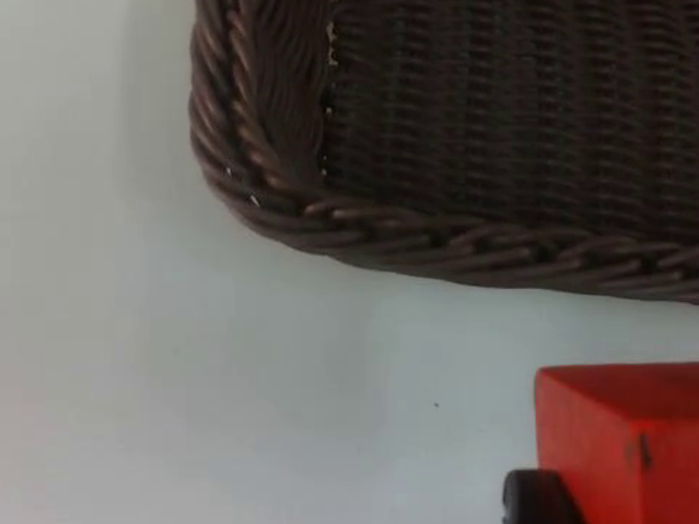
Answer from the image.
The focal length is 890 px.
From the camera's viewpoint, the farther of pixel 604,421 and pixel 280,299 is pixel 280,299.
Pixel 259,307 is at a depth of 27.4 centimeters.
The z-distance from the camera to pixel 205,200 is 28.2 centimeters.
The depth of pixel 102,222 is 27.5 centimeters.
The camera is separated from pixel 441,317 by 28.3 centimeters.
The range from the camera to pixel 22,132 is 28.0 centimeters.
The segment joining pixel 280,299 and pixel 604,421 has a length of 18.9 centimeters.
